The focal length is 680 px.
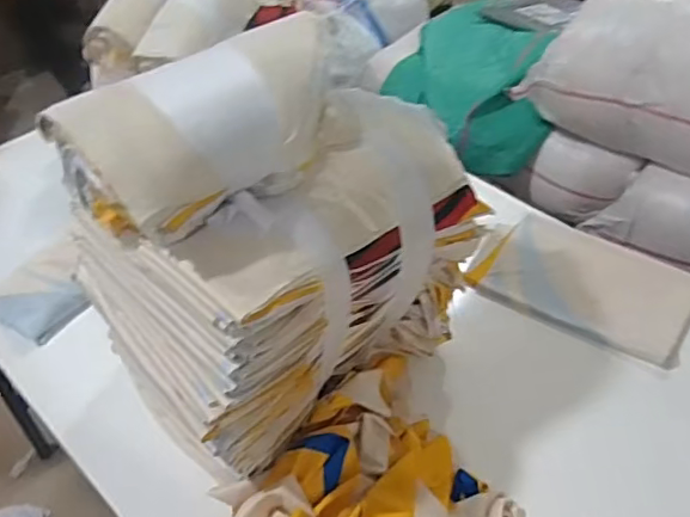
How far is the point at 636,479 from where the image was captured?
0.86 meters

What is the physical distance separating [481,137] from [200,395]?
1023 millimetres

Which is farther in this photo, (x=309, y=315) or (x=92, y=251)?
(x=92, y=251)

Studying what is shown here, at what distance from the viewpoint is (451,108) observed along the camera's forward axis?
5.353ft

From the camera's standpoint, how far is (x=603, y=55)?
134.1cm

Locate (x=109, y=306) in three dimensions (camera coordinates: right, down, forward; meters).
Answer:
(-0.265, 0.054, 0.751)

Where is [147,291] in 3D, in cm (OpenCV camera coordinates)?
(-19.8, 3.4, 67.2)

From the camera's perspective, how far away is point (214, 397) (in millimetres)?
633

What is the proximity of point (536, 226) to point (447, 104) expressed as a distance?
61.7cm

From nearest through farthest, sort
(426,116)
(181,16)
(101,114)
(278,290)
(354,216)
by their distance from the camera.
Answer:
(101,114) → (278,290) → (354,216) → (426,116) → (181,16)

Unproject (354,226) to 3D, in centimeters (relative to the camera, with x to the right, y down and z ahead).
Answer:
(0.9, -3.3, 69.7)

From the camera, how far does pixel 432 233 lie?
769 mm

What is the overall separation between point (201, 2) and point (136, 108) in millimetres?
724

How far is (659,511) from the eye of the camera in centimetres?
83.9

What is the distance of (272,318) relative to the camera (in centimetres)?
59.8

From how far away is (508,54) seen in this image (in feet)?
5.56

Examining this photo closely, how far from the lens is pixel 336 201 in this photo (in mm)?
700

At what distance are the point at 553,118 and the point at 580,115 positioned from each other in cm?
6.2

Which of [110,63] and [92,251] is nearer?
[92,251]

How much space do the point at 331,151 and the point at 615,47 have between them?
0.84 metres

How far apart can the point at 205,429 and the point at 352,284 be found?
211 millimetres

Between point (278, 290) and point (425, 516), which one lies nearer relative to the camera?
point (278, 290)

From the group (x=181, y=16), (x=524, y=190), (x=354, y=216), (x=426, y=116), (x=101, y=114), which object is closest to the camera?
(x=101, y=114)
